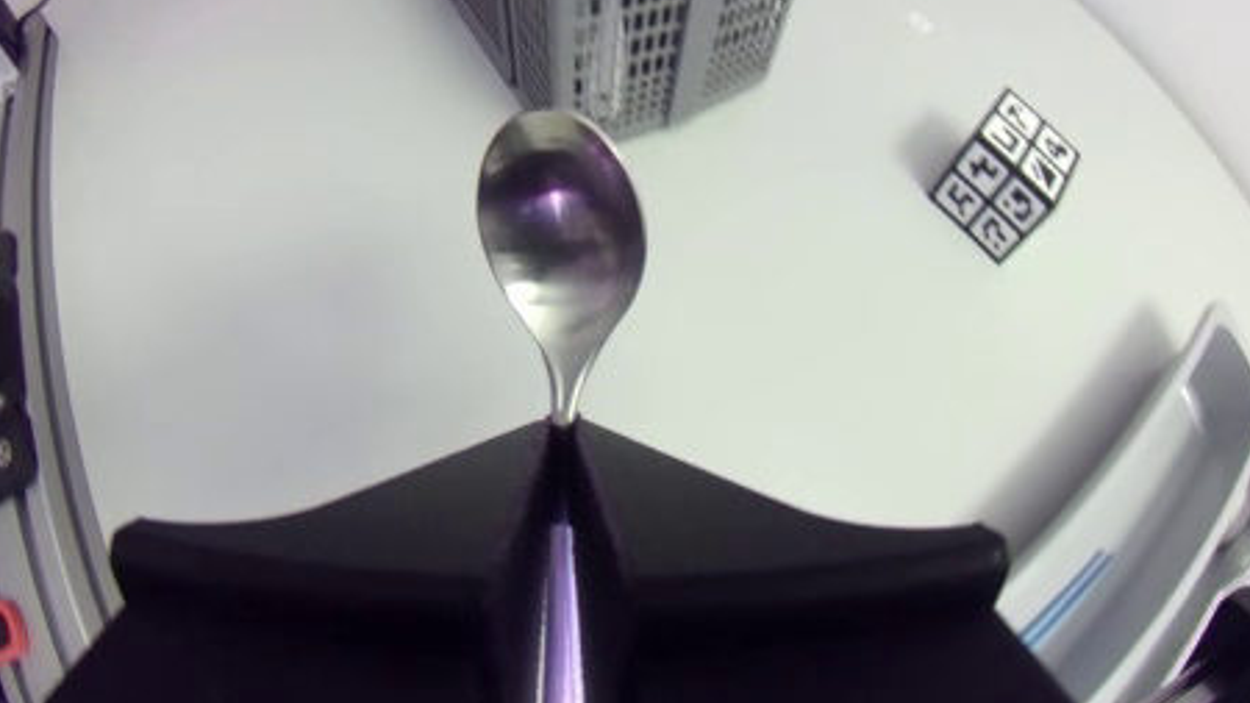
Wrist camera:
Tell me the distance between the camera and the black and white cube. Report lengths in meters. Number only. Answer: 0.261
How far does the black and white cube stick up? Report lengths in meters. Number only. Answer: 0.060
